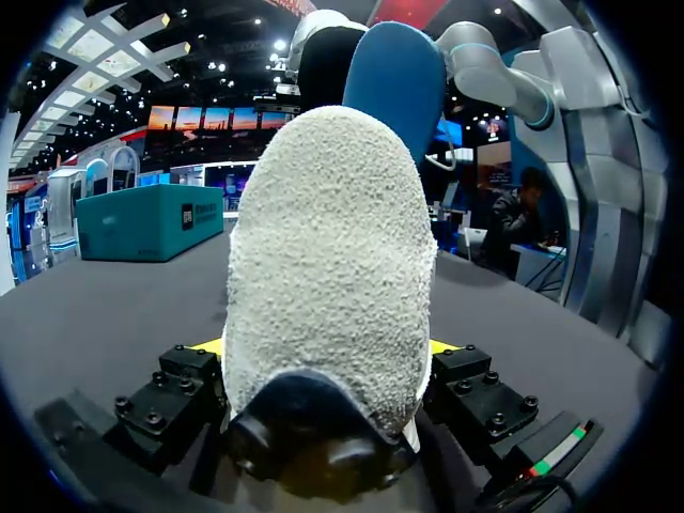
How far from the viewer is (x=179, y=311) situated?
182 mm

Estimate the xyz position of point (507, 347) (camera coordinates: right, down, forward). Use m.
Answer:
(0.149, 0.079, 0.141)

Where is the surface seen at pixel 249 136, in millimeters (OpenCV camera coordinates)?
(-2111, -2969, 4776)

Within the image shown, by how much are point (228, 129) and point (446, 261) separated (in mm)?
5883

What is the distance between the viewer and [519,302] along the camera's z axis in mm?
225

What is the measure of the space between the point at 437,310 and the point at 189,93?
21.687ft

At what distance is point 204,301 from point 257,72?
6.047 metres

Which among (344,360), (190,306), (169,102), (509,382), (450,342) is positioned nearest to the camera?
(344,360)

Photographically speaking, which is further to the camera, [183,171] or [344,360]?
[183,171]

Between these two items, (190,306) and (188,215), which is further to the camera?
(188,215)

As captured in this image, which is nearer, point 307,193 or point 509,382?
point 307,193

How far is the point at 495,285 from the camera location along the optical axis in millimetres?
290

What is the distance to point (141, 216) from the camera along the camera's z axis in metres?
0.289

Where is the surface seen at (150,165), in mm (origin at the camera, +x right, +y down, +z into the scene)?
(-4613, -2272, 3904)

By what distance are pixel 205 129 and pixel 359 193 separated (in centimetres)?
612.1

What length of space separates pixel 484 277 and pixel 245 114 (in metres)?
6.069

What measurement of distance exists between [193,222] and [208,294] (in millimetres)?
298

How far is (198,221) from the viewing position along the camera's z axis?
0.464 meters

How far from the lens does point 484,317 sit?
7.75 inches

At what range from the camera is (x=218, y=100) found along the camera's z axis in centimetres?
413.6

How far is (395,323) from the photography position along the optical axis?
0.177 ft

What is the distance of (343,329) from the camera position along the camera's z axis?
0.053 metres

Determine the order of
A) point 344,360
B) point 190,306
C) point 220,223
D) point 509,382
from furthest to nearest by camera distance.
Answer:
1. point 220,223
2. point 190,306
3. point 509,382
4. point 344,360
